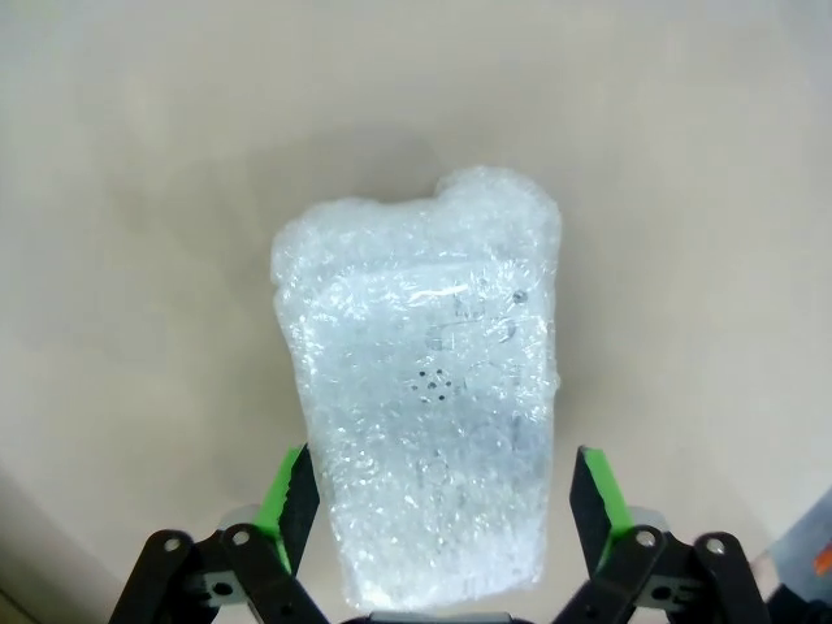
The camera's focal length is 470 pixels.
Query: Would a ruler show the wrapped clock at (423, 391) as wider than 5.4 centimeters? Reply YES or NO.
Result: YES
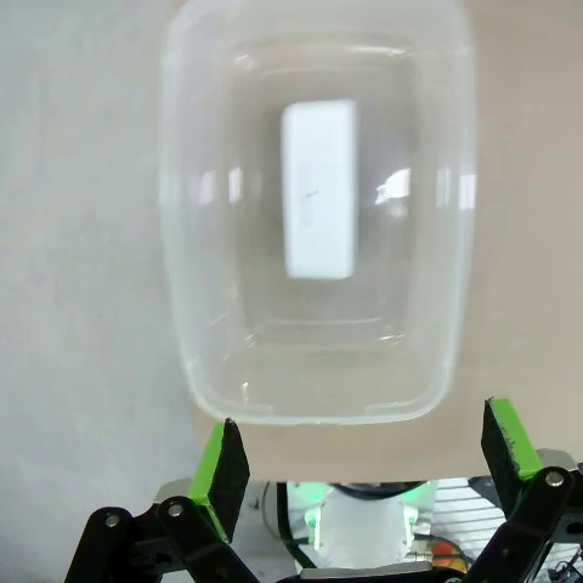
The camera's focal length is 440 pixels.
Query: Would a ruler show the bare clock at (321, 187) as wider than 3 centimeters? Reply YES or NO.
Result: YES
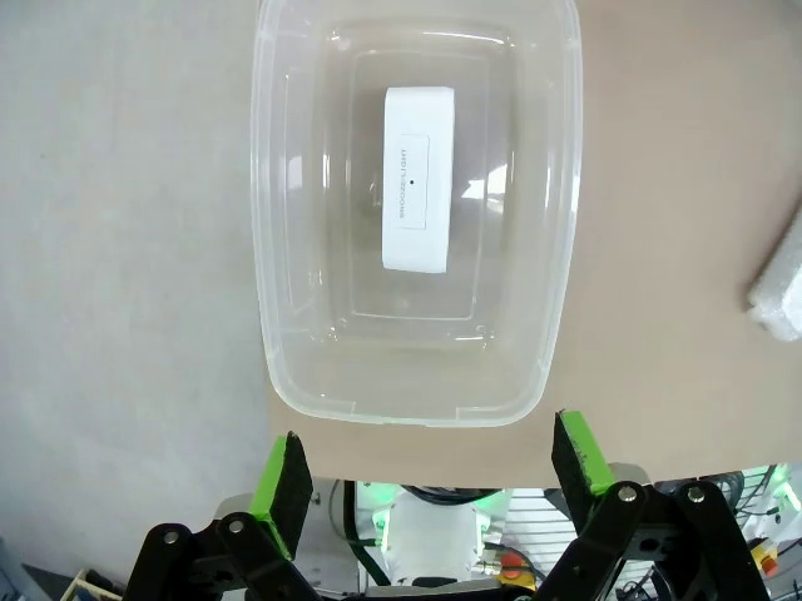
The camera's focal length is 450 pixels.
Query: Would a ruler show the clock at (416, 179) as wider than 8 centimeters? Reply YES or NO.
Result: NO
